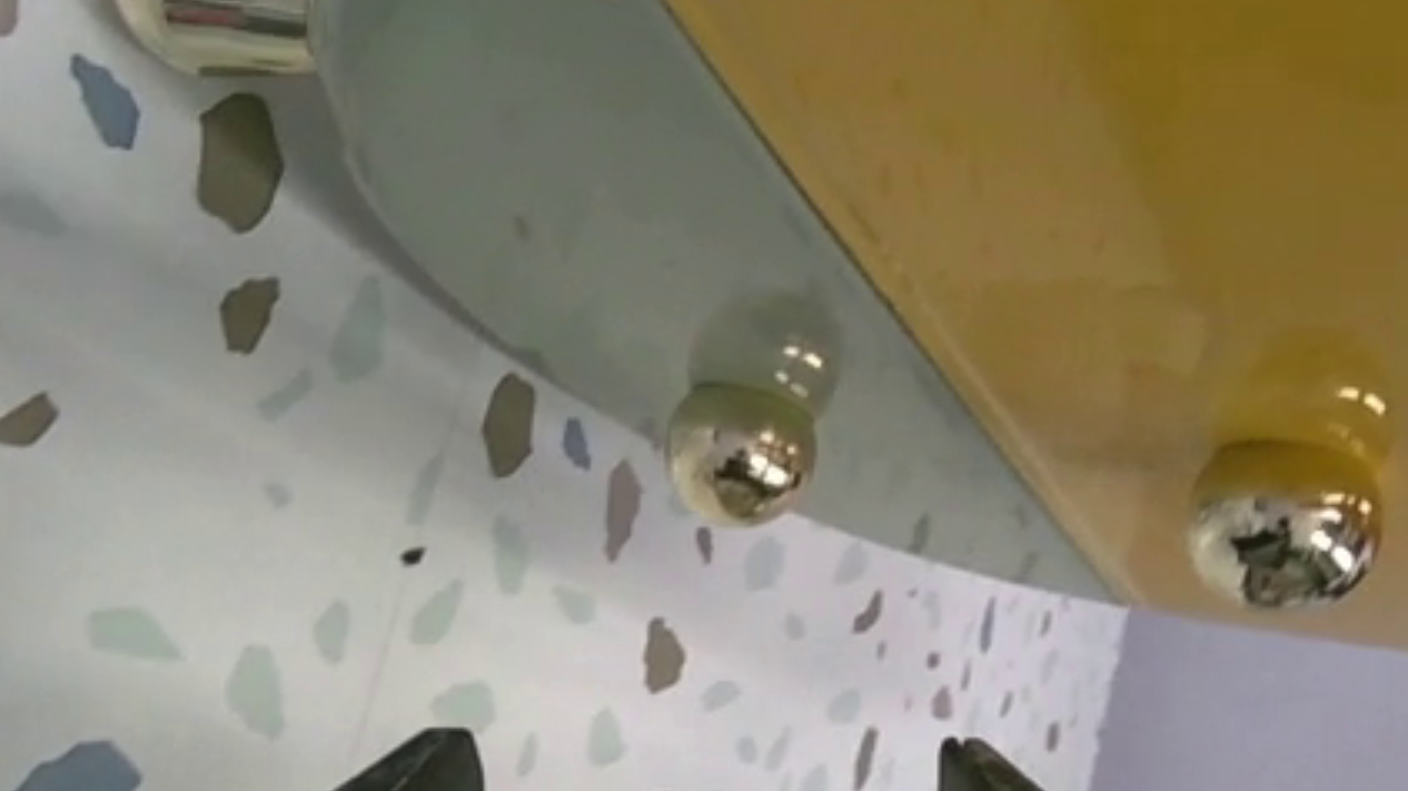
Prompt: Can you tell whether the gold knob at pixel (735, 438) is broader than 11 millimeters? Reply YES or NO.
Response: YES

